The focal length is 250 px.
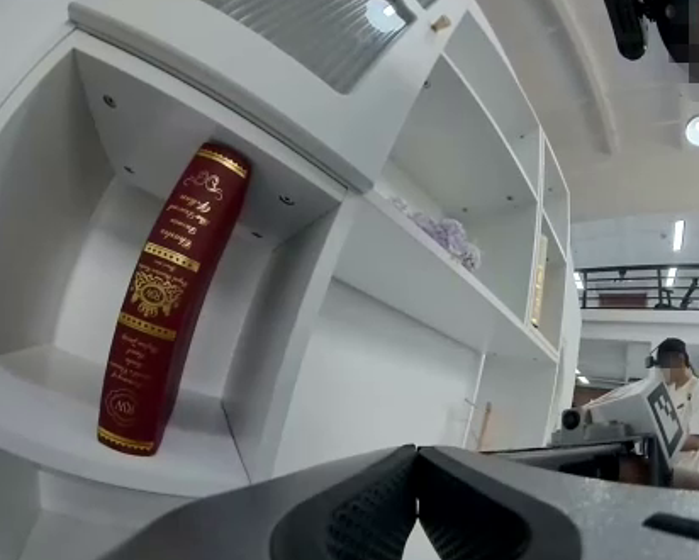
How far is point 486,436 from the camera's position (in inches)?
21.48

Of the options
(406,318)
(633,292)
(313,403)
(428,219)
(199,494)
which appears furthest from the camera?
(633,292)

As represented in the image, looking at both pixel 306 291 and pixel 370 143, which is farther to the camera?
pixel 370 143

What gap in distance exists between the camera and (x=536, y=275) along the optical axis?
0.447 meters

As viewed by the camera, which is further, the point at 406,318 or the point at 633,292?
the point at 633,292

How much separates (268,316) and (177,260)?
0.358ft

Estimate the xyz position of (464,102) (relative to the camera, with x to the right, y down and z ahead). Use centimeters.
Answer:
(17.9, -31.7, 38.2)

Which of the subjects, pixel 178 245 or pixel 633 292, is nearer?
pixel 178 245

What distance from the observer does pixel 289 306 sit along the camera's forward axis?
0.212 metres

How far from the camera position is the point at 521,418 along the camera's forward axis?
0.531 meters

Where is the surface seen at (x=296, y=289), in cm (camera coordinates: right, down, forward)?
(-4.4, 0.7, 21.7)

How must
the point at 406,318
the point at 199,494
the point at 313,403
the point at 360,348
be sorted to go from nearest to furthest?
the point at 199,494 → the point at 313,403 → the point at 360,348 → the point at 406,318

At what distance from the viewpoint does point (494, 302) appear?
337mm

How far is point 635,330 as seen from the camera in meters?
2.019

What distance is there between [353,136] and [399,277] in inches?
8.37

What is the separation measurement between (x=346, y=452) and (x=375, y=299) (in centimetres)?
31.8

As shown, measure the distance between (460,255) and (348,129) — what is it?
187 mm

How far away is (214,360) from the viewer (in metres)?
0.350

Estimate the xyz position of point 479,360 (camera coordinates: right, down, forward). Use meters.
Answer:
(0.409, 0.252, 0.713)

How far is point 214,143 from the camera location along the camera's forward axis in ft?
0.632

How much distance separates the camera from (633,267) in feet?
7.934

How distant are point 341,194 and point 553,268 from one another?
74.2 cm

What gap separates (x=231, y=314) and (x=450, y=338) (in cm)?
53.2
